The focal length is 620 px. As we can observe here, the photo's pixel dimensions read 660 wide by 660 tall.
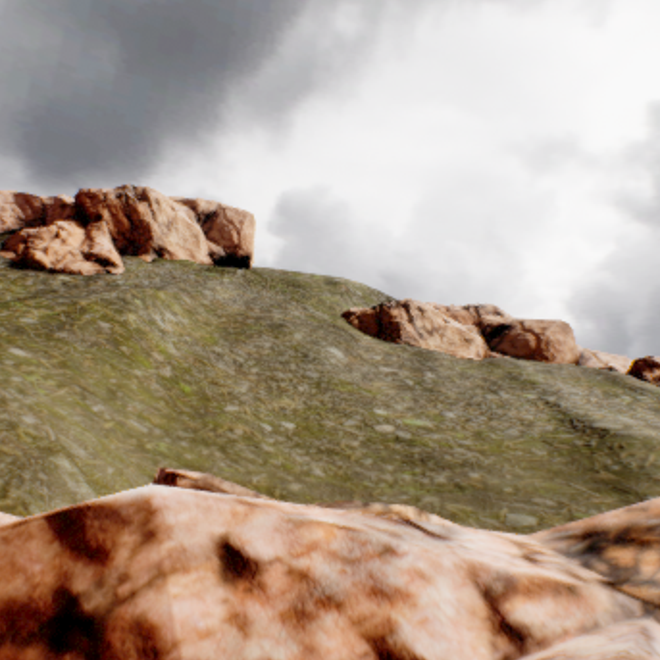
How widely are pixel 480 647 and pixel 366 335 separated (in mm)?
62686

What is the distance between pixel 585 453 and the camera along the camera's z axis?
1279 inches

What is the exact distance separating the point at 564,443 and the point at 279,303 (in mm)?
44453

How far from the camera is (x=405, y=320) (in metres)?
67.9

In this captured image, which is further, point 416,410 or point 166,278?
point 166,278

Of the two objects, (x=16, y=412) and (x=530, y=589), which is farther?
(x=16, y=412)

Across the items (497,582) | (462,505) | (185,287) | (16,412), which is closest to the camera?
(497,582)

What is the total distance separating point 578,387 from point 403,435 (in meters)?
22.5

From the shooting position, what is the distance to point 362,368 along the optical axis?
51226mm

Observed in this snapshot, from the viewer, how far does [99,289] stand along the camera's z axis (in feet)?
216

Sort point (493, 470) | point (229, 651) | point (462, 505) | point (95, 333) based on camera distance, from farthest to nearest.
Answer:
point (95, 333)
point (493, 470)
point (462, 505)
point (229, 651)

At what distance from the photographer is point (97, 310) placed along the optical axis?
4143 cm

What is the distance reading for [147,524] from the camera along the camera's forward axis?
4.65m

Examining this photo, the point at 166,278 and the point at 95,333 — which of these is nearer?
the point at 95,333

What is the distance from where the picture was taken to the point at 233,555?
4.67 m

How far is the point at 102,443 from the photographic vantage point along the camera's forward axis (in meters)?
23.2

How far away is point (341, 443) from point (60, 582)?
2908 centimetres

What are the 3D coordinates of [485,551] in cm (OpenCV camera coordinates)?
(146, 208, 589)

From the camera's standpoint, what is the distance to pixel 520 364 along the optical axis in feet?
195

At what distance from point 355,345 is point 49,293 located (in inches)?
1284

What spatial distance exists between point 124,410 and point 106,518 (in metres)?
25.8

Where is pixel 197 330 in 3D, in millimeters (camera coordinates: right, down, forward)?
(-11024, 15, 50475)

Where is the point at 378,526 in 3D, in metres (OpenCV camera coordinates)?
(0.43, 1.79, 5.67)
